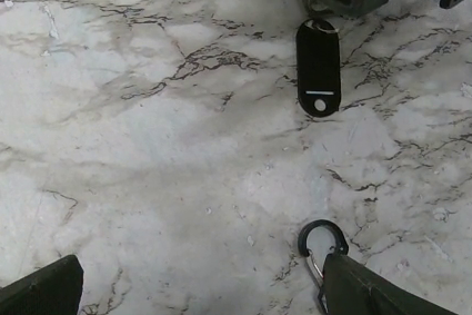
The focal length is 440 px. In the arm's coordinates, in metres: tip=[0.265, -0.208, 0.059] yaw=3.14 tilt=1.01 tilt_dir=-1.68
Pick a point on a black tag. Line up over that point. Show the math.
Black tag: pixel (317, 37)
Going straight down, the gripper lands at: (189, 265)
Offset right in the picture ≈ 0.062 m
Offset up in the picture ≈ 0.110 m
Picture right, in the arm's axes = (cos(yaw), sin(yaw)) = (cos(3.14), sin(3.14)) = (-1.000, 0.002)
Picture up, in the arm's axes = (-sin(yaw), cos(yaw)) = (-0.002, -1.000)
Move = offset right × picture right + offset up × picture up = 0.062 × (-1.000, 0.002) + 0.110 × (-0.002, -1.000) = (-0.062, -0.110) m
New position = tip + move = (0.265, -0.208) + (-0.062, -0.110) = (0.203, -0.318) m
Length of the move = √((-0.062)² + (-0.110)²) = 0.126 m
Already lined up (within 0.02 m)? 0.126 ≥ 0.02, so no
